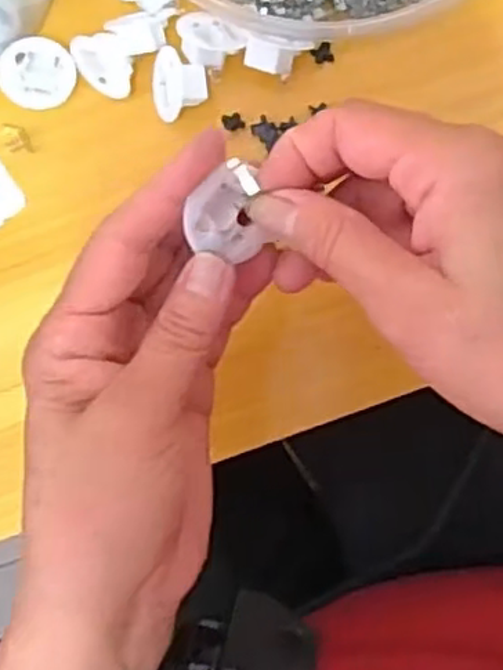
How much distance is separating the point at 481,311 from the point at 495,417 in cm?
3.1

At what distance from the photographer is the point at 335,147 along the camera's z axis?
0.237 m

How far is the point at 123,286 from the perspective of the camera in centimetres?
25.5

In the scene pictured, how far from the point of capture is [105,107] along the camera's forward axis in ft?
1.179

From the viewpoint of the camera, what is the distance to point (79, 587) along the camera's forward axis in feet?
0.793

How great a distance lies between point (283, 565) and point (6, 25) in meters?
0.319

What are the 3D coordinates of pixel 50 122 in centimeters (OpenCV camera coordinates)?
(-9.2, -9.7, 36.1)

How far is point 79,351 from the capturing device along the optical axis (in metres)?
0.253

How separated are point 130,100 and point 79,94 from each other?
0.082 ft

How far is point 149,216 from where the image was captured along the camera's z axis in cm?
24.5

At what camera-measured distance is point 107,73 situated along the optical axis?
35.1cm

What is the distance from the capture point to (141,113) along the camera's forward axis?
357 mm

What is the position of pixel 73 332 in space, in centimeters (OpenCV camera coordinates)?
(-5.3, -0.2, 25.1)

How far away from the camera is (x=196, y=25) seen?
0.341 m

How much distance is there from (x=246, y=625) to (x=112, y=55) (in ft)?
0.758

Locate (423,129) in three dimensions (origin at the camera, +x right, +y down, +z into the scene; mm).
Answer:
(48, -57, 216)
